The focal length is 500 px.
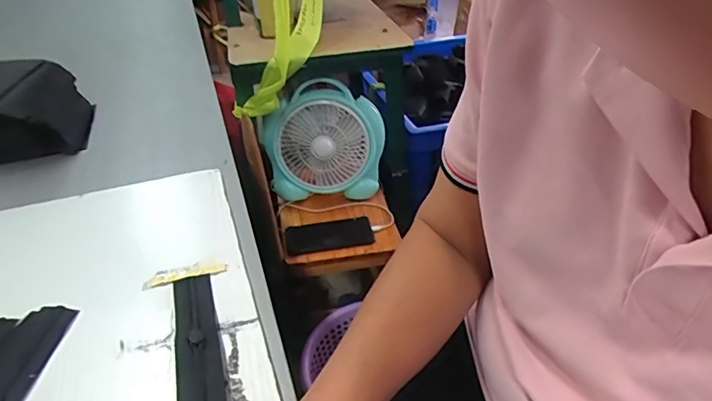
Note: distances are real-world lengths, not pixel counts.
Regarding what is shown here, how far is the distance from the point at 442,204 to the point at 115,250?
1.285 ft

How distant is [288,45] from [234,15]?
0.900 feet

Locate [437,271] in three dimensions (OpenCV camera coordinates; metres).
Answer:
(0.062, 0.054, 0.378)

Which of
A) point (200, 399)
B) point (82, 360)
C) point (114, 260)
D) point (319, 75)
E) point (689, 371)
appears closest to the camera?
point (689, 371)

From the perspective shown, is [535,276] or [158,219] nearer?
[535,276]

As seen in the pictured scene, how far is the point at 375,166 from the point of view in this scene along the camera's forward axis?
1.028 meters

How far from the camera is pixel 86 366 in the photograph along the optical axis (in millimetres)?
361

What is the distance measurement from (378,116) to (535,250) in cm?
73.7

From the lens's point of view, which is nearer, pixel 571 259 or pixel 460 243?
pixel 571 259

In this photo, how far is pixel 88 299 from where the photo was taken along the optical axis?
57.8 centimetres

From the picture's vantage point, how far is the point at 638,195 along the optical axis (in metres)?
0.227

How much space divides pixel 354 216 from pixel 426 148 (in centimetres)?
28.7

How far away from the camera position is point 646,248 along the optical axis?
0.750 ft

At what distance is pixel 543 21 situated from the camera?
25.5cm

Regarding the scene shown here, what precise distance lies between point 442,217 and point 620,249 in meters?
0.166

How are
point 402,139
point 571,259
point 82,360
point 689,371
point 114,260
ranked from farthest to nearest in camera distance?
point 402,139 → point 114,260 → point 82,360 → point 571,259 → point 689,371

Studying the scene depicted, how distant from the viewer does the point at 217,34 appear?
2.678m

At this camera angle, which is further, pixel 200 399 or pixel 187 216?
pixel 187 216

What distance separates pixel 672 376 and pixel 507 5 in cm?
20.2

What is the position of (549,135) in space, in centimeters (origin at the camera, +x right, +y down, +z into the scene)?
(10.3, -3.5, 26.6)

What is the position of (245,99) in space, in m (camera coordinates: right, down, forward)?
(-0.205, -0.188, 0.925)

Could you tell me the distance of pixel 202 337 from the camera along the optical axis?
373 mm

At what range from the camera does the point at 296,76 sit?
901 millimetres
